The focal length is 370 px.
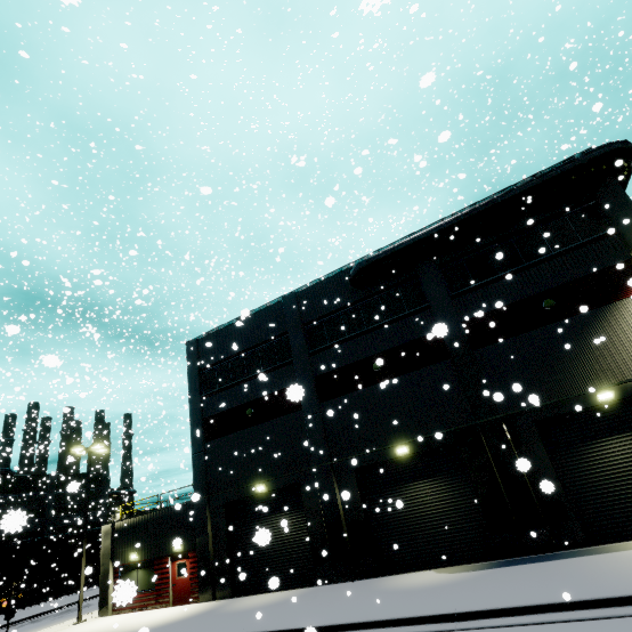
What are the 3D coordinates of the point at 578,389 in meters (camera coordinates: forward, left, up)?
(14.04, -10.25, -2.91)

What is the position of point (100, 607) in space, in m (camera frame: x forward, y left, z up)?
(21.24, 12.78, -17.39)

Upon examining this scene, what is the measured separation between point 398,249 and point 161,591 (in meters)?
22.7

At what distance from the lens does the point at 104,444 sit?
82.1ft

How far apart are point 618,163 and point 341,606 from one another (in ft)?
49.5

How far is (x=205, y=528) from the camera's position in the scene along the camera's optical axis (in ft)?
64.4

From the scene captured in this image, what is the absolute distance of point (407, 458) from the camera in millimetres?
16526

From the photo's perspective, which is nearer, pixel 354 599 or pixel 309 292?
pixel 354 599

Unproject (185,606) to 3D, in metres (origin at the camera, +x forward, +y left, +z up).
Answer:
(18.40, 6.74, -15.04)

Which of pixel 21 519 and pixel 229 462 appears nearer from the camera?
pixel 21 519

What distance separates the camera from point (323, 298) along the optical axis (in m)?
21.2

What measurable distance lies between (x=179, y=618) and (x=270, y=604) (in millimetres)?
4626

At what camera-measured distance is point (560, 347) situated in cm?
1481

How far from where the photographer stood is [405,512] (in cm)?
1575

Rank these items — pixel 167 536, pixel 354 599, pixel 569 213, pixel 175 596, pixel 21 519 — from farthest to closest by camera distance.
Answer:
1. pixel 167 536
2. pixel 175 596
3. pixel 569 213
4. pixel 354 599
5. pixel 21 519

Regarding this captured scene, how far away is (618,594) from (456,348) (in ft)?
32.2

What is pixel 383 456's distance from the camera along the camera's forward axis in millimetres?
16662

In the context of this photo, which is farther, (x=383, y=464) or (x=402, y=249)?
(x=402, y=249)

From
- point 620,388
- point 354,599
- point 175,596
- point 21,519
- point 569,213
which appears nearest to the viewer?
point 21,519

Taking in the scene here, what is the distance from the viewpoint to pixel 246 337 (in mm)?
23008

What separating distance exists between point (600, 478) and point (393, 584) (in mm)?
8603

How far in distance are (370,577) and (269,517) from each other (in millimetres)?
5879

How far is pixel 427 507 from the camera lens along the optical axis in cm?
1544
